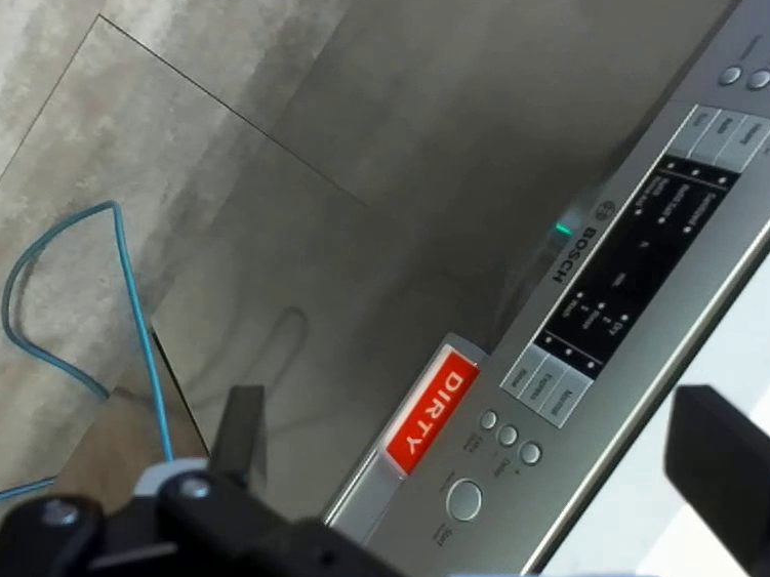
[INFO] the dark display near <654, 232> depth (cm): 38.0
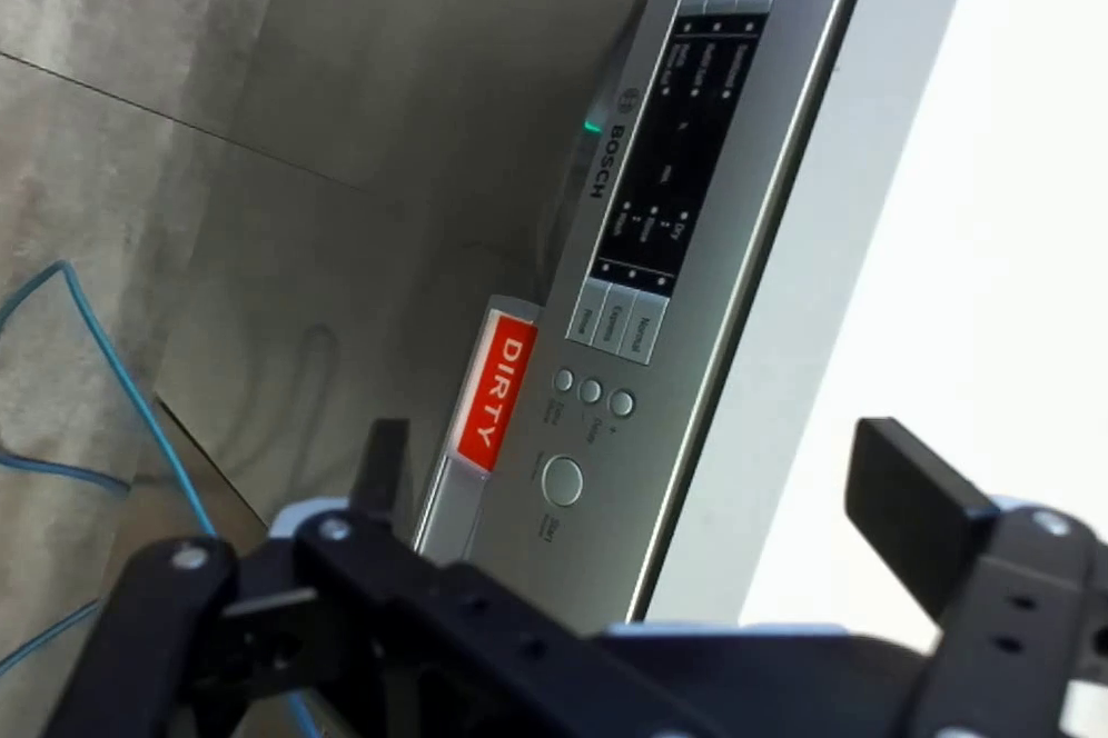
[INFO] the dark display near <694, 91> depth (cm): 34.6
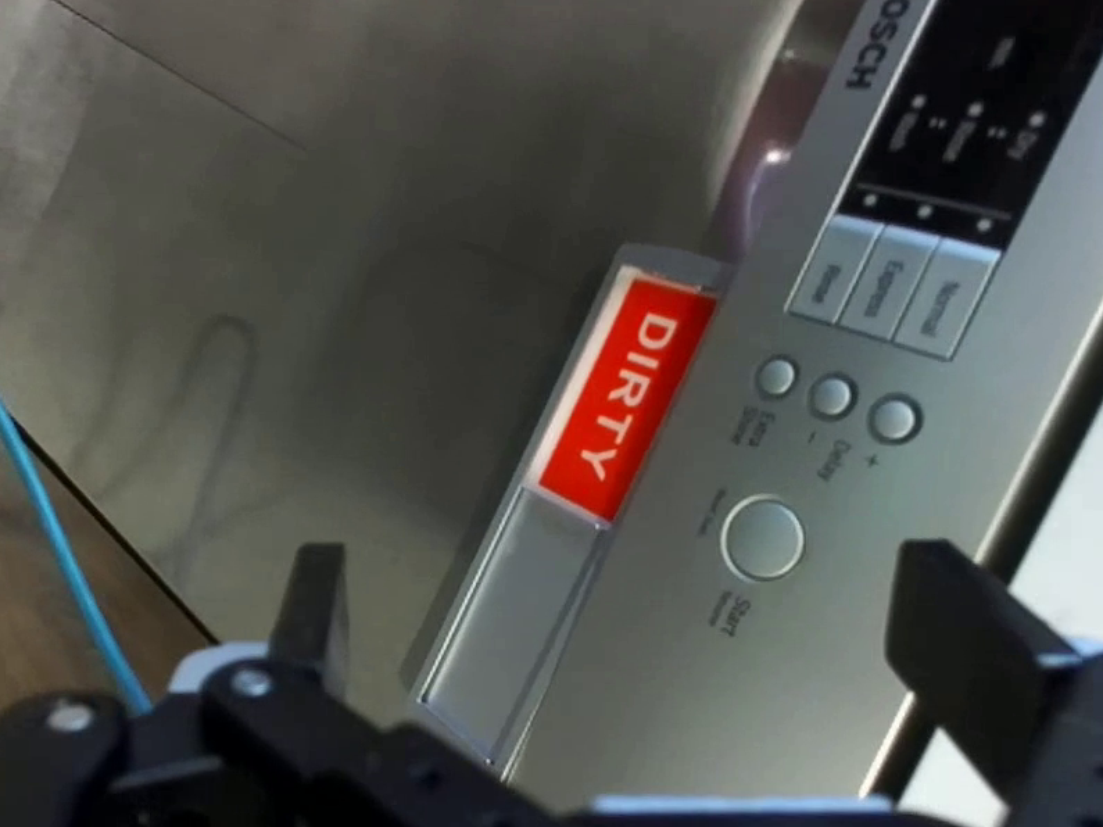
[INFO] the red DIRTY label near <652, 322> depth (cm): 32.4
